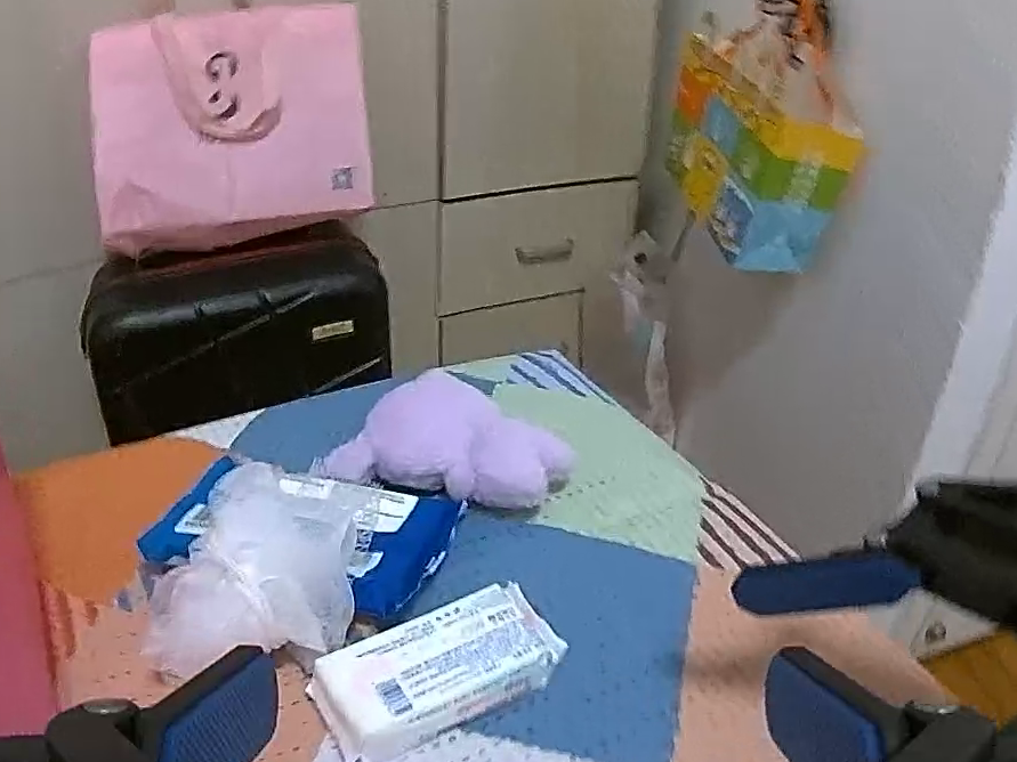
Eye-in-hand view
Question: To lose sight of the pink tote bag @ 231,121 as quickly as possible by panning, which way should the camera go, right or left?
Answer: Right

Question: Scanning the photo from its left edge to its right, does the centre come after or before the colourful bag @ 761,155?
Answer: Before

Question: Trimming one side off the image so that the colourful bag @ 761,155 stays in, which side goes, the left or right?
Answer: Left

